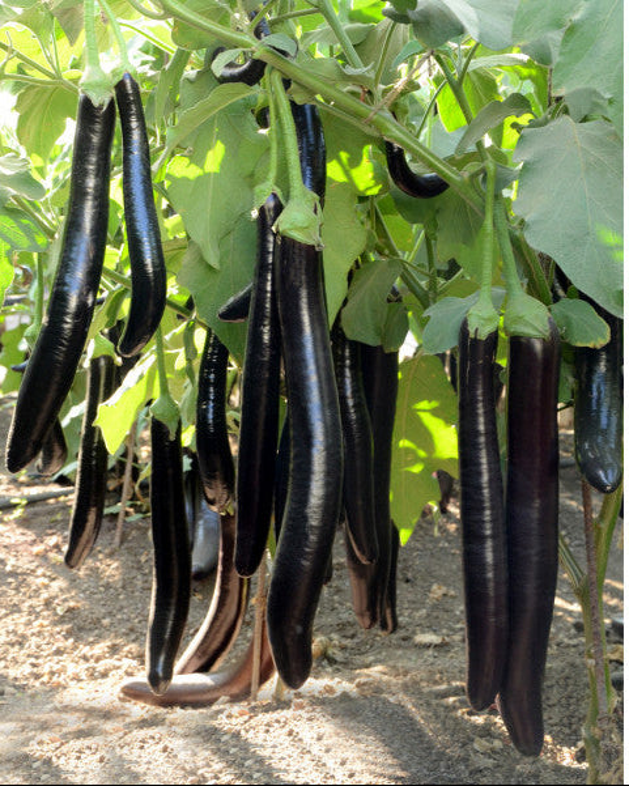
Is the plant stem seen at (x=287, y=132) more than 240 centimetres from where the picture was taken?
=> no
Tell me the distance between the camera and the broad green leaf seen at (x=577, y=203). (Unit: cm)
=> 102.0 centimetres
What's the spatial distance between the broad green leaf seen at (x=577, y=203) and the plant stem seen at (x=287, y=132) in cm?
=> 19.5 centimetres
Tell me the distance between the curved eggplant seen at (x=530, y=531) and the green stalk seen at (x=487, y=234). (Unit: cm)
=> 20.1 centimetres
